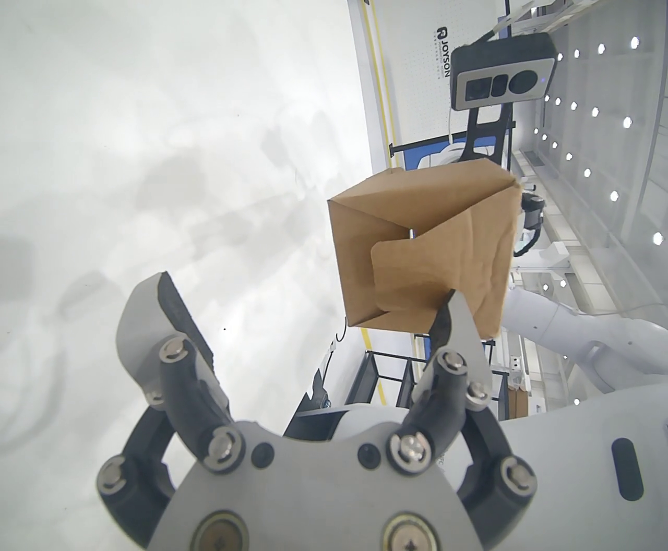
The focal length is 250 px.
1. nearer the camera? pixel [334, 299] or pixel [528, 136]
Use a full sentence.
In the depth comparison of pixel [334, 299] and pixel [528, 136], the closer one is pixel [334, 299].
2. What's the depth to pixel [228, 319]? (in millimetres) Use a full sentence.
The range from the camera to pixel [228, 319] is 260 mm.
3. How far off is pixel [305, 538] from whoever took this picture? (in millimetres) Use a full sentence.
Seen from the camera, pixel [305, 538] lies at a depth of 45 mm.
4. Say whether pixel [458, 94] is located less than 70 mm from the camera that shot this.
No.
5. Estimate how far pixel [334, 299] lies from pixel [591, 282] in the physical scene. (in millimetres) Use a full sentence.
The direct distance between pixel [591, 282] and pixel [334, 299] works out to 5944 mm.
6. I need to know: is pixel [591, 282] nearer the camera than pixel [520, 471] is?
No.
